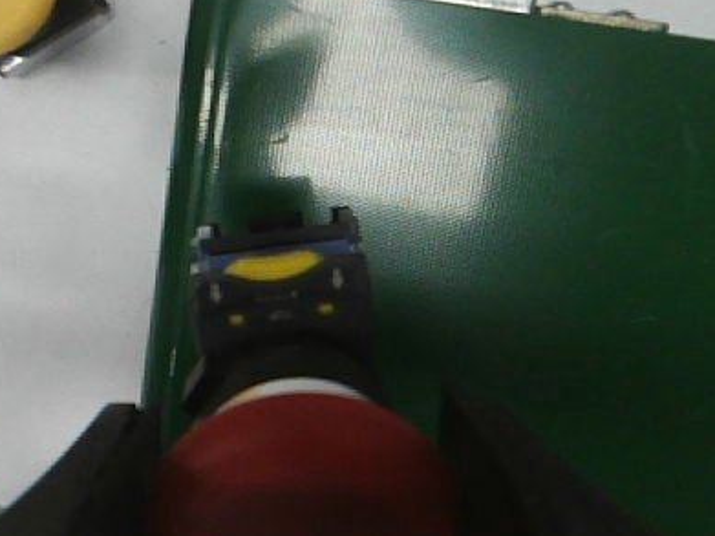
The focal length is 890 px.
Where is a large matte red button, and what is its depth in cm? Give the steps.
Position in the image: (304, 527)
Edges: (152, 530), (454, 530)
Span in pixels = 454 - 152 = 302 px
Real span ≈ 3.7 cm
Depth = focal length · real span / span in pixels = 890 · 3.7 / 302 = 10.9 cm
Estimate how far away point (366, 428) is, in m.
0.108
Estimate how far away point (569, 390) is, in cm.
22.3
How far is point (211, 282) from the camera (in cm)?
14.5
